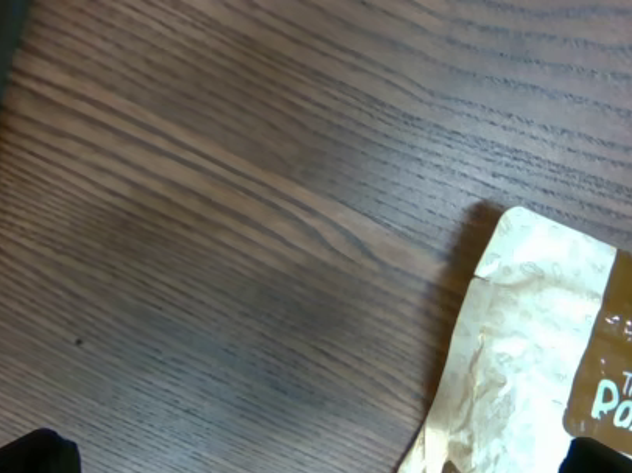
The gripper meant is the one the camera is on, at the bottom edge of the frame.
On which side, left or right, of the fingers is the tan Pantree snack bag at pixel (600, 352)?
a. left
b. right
b
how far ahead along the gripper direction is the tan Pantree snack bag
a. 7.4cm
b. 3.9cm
a
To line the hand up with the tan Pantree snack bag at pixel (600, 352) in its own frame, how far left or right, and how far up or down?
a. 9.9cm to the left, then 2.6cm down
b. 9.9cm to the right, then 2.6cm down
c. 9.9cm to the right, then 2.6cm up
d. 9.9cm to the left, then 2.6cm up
b
